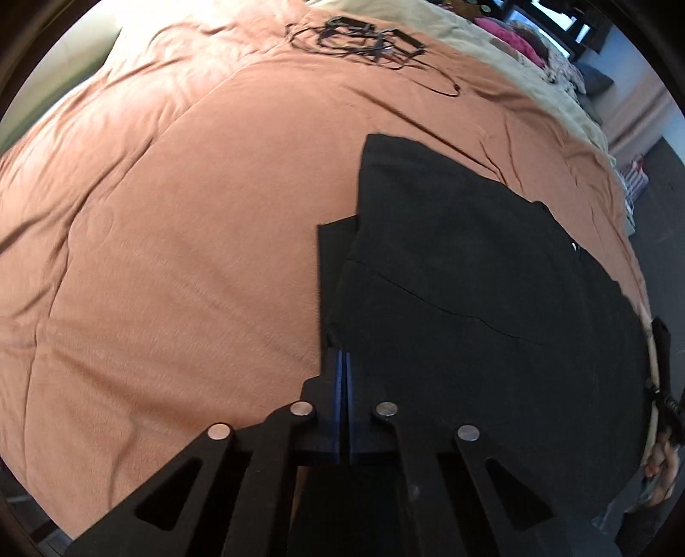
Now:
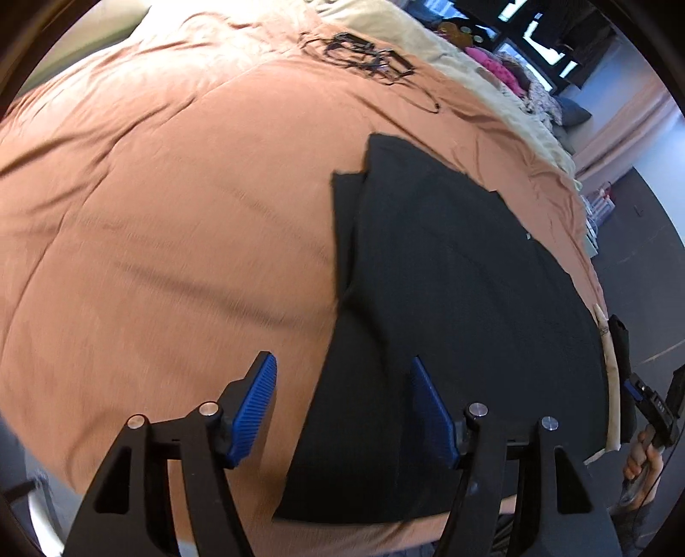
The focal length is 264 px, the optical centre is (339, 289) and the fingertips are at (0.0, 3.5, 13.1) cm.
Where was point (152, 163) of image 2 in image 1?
[105, 249]
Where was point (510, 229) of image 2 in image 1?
[557, 249]
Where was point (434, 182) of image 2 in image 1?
[461, 209]
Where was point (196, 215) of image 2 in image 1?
[156, 320]
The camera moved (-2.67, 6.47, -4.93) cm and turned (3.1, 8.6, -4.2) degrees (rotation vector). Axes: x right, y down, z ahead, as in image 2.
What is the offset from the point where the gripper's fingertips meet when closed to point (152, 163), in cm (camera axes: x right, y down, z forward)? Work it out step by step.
In image 1: (105, 249)
Lens distortion: too large to triangulate
Depth by eye ≈ 14.9 cm
Right of the camera ≈ -14.7 cm
Down from the camera ≈ -9.9 cm
From the fingertips = (right, down, depth) − fingertips = (-14.7, -9.9, 14.9) − (0.0, 3.5, 13.1) = (-14.7, -13.4, 1.8) cm
Is that point where the fingertips would close? no
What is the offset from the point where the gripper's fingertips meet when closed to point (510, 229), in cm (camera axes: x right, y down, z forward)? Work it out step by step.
In image 1: (557, 249)
Lens distortion: too large to triangulate
Depth by eye ≈ 26.5 cm
Right of the camera ≈ 20.7 cm
Down from the camera ≈ -7.3 cm
From the fingertips = (right, down, depth) − fingertips = (20.7, -7.3, 26.5) − (0.0, 3.5, 13.1) = (20.7, -10.8, 13.4) cm
Is that point where the fingertips would close? no
